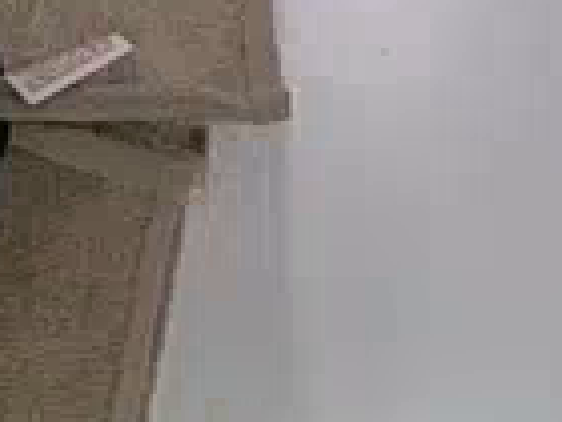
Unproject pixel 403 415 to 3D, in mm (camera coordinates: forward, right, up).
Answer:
(330, 45, -74)

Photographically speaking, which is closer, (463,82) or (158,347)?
(158,347)

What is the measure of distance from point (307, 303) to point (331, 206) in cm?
4.0

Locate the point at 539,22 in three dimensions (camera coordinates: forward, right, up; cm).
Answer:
(43.0, 13.1, 9.5)

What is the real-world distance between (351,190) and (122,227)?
9.8 centimetres

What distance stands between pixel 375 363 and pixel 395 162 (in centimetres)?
8.3

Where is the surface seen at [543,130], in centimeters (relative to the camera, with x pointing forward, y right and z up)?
(40.8, 12.4, 3.8)

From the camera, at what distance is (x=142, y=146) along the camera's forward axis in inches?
11.50

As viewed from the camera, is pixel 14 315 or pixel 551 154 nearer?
pixel 14 315

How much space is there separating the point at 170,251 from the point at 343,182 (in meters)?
0.082

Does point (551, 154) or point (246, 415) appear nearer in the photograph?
point (246, 415)

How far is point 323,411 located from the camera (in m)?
0.315

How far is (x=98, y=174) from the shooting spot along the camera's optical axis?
291 millimetres

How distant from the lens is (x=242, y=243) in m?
0.317

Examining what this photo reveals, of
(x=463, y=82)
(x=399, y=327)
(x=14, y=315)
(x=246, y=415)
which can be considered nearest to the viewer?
(x=14, y=315)

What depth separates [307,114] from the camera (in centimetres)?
34.6

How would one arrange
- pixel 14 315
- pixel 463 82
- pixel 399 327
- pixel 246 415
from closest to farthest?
pixel 14 315 → pixel 246 415 → pixel 399 327 → pixel 463 82

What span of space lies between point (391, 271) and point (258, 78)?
0.092 m

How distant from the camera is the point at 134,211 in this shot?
0.294 m

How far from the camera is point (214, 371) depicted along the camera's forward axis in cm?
29.9

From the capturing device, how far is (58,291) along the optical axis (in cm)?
27.6

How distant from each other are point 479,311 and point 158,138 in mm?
152

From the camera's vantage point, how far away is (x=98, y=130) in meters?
0.286
